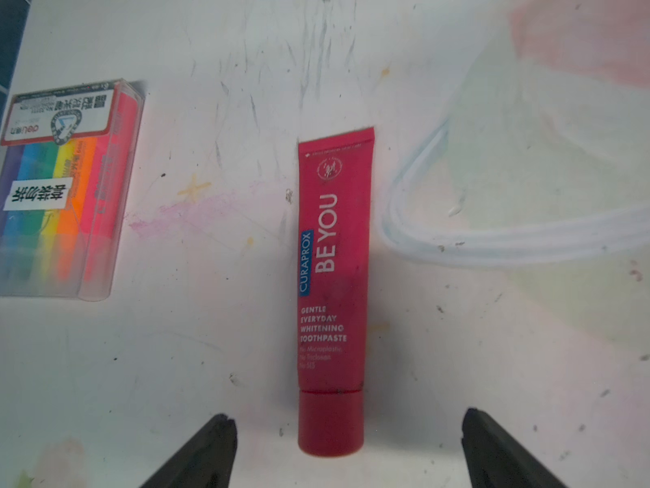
(1) How far are you from the red cap seen at (329, 412)? Measure from the fingertips. [mm] No need to be exact.
Solution: Approximately 24 millimetres.
